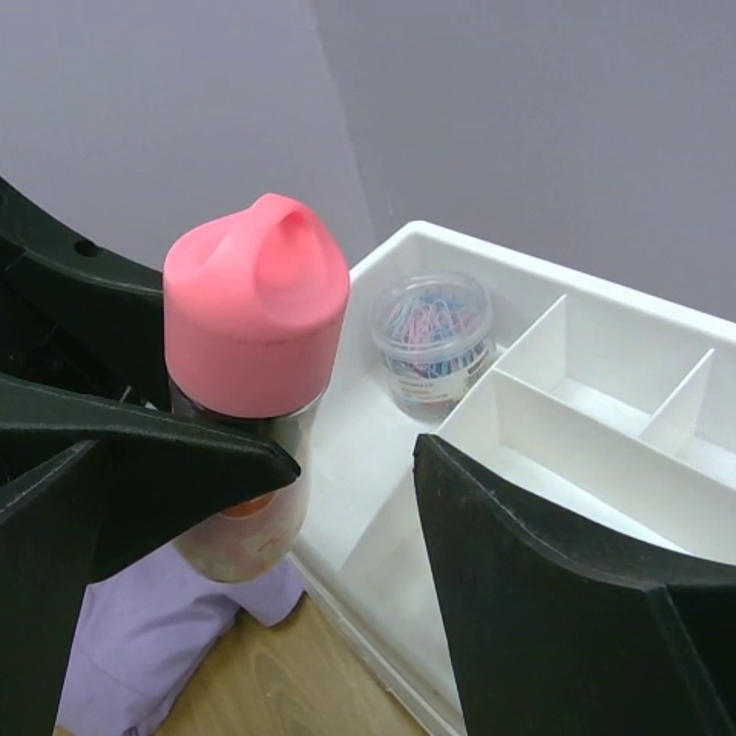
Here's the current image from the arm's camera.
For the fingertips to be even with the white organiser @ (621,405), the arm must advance 0.090 meters.
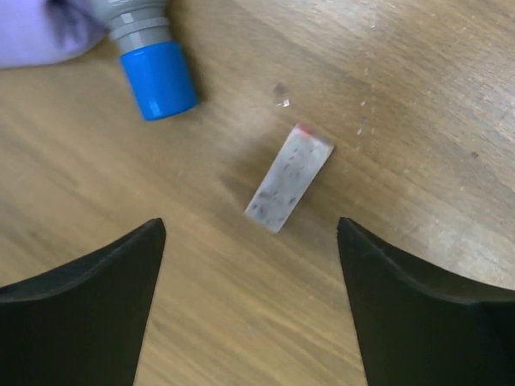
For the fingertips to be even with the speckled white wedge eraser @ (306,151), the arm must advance 0.029 meters.
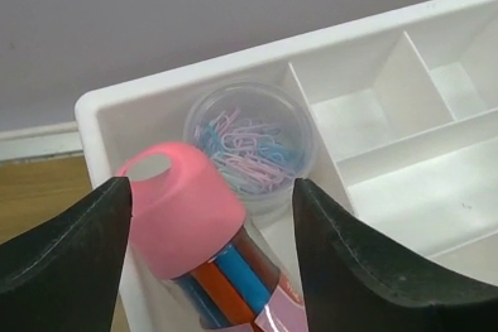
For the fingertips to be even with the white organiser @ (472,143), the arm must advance 0.087 meters.
